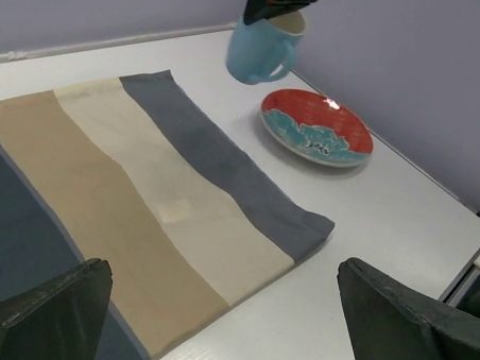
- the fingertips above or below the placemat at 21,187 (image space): Below.
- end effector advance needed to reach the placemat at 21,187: 25.3 cm.
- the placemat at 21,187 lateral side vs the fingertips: Left.
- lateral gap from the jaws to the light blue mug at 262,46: 3.4 cm right.
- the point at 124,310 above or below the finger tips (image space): Below.
